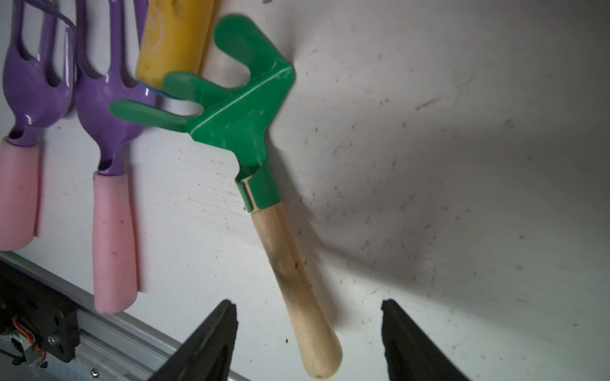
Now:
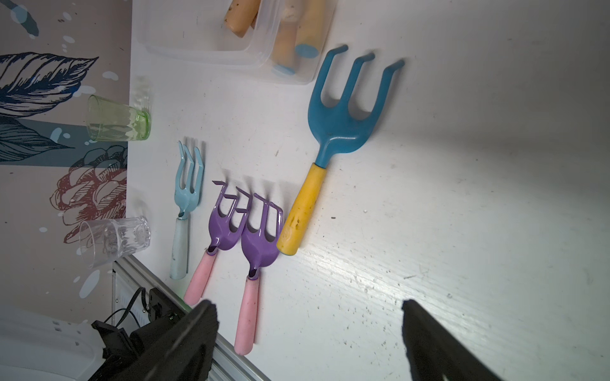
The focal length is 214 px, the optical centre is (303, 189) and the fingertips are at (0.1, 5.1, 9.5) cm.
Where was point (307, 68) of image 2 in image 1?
out of view
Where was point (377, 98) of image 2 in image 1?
out of view
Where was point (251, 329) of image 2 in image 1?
[125, 269]
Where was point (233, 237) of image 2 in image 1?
[57, 98]
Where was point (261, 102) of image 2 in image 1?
out of view
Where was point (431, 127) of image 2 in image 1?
out of view
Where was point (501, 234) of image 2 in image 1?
out of view
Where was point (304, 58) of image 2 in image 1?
out of view
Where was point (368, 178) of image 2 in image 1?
out of view
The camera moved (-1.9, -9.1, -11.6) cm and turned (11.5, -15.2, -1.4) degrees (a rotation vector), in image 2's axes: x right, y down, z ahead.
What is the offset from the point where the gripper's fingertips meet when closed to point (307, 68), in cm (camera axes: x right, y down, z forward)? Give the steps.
Same point in image 1: out of view, so can't triangulate
Estimated depth ≈ 22.4 cm
Right of the camera ≈ 0.4 cm
Down from the camera ≈ -11.8 cm
From the fingertips = (right, down, depth) - fingertips = (0.4, -11.8, 22.4) - (0.1, 5.1, 9.5) = (0.3, -16.9, 12.9) cm
Between the fingers? no
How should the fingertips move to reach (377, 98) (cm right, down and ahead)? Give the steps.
Same point in image 1: out of view, so can't triangulate
Estimated depth ≈ 19.1 cm
Right of the camera ≈ 6.5 cm
Down from the camera ≈ -7.5 cm
From the fingertips = (right, down, depth) - fingertips = (6.5, -7.5, 19.1) - (0.1, 5.1, 9.5) = (6.4, -12.6, 9.6) cm
Between the fingers? no
